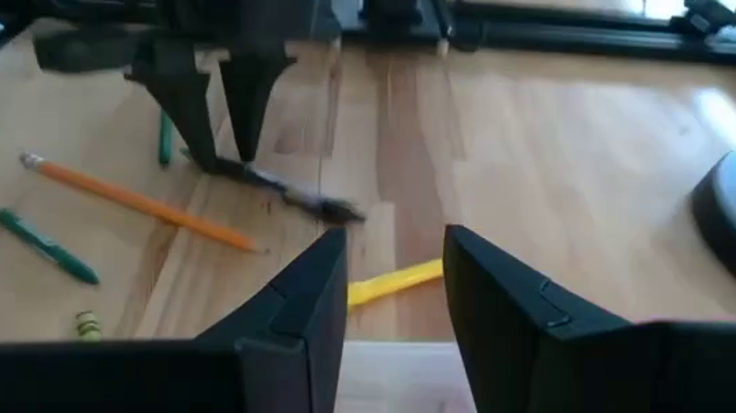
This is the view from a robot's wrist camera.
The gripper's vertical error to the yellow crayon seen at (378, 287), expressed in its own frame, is nine centimetres down.
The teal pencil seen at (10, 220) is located twenty-five centimetres from the end effector's fingertips.
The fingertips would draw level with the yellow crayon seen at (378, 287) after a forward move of ten centimetres.
